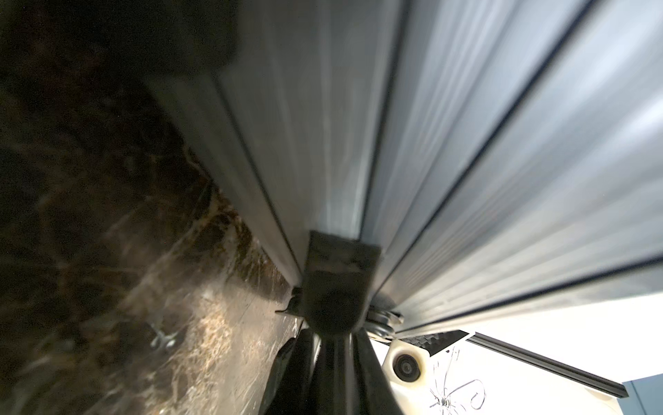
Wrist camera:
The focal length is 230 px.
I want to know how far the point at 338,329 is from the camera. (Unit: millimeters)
Roughly 69mm.

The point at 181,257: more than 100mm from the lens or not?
no

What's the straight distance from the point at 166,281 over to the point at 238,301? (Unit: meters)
Close to 0.058m.

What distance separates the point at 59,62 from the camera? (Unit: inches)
Roughly 1.6in from the viewpoint.

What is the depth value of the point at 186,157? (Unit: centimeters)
Around 7.1cm.

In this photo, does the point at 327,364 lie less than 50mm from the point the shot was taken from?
no

